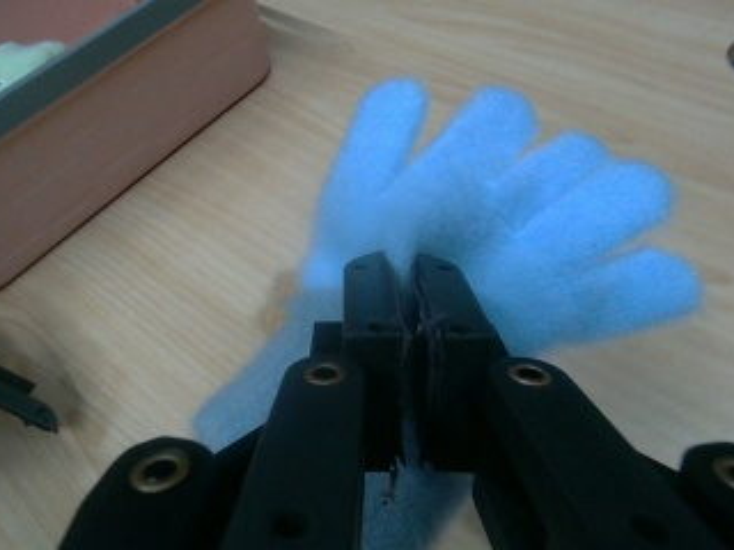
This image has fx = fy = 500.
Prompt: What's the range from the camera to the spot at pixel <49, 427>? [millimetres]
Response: The depth is 204mm.

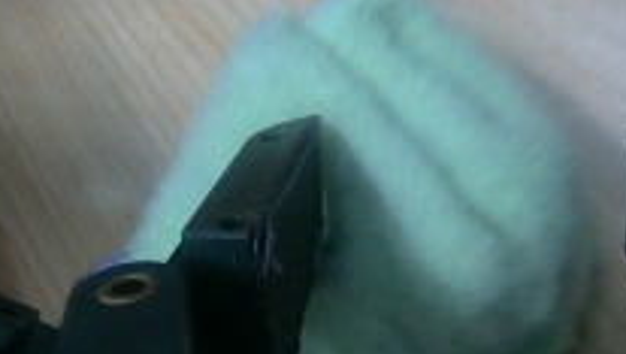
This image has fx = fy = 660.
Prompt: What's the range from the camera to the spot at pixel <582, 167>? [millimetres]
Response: The depth is 126mm.

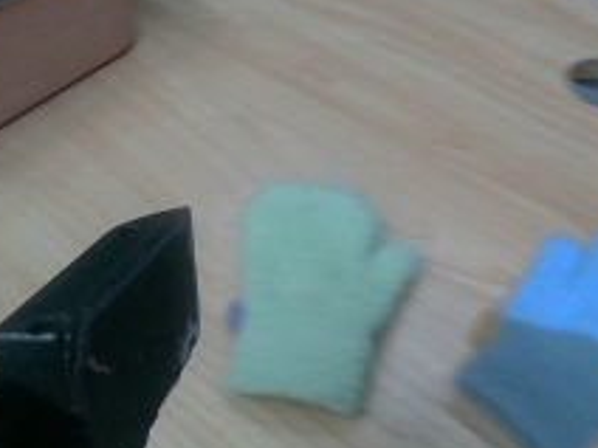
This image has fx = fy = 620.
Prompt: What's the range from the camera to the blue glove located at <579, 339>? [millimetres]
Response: The depth is 255mm.

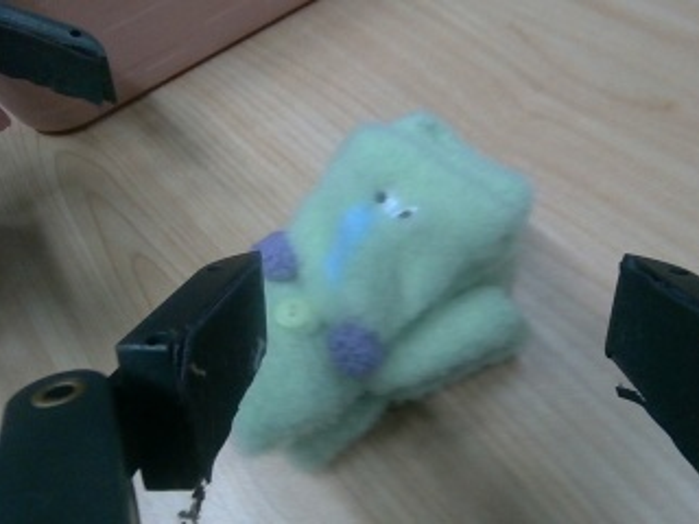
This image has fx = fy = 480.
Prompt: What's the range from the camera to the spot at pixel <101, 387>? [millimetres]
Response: The depth is 67mm.

